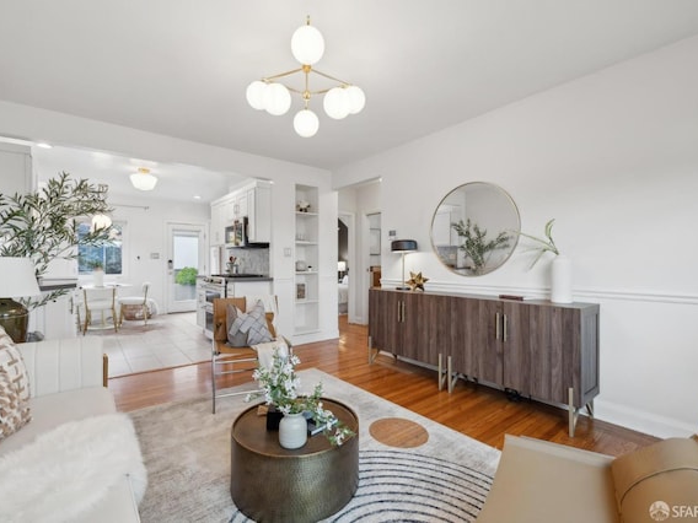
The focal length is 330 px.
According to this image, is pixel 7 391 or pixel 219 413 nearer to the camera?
pixel 7 391

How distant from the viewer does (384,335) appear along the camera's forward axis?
3901 millimetres

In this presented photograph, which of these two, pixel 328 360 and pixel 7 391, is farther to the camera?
pixel 328 360

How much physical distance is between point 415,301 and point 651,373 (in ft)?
6.13

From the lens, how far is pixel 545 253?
2.98m

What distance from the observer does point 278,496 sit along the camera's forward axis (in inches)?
57.3

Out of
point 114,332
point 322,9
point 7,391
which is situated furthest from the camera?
point 114,332

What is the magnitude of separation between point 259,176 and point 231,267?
2.01 meters

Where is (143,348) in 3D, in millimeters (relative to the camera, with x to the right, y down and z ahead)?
(-2957, 1242, 4651)

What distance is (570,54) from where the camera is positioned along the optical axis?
245cm

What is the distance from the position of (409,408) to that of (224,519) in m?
1.69

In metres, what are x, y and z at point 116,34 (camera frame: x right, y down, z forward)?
(-1.54, -1.49, 2.13)

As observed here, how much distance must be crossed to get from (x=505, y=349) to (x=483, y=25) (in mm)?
2372

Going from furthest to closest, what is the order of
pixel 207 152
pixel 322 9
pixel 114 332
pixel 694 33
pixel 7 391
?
pixel 114 332
pixel 207 152
pixel 694 33
pixel 322 9
pixel 7 391

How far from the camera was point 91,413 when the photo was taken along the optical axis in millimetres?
1650

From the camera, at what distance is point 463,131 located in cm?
356

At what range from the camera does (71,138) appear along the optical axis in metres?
3.27

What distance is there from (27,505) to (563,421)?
313 cm

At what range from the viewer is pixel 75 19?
199 centimetres

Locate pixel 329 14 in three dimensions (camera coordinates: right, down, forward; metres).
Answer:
(-0.12, -1.47, 1.96)

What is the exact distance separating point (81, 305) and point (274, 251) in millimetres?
3718

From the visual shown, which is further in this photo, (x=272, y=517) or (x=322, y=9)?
(x=322, y=9)

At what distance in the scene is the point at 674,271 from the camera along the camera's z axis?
7.78 ft
